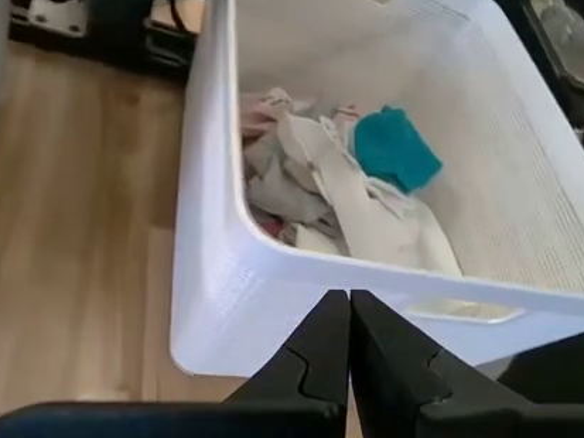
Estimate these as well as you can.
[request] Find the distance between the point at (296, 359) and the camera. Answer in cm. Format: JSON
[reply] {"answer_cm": 6.9}
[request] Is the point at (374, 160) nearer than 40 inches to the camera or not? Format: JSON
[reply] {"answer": true}
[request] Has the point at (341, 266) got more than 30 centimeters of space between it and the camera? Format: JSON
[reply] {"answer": false}
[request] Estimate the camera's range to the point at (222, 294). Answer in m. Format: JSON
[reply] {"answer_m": 0.229}
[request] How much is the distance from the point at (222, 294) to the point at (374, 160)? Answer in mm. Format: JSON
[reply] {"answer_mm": 252}
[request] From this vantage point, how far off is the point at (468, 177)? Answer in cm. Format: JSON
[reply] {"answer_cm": 49.6}
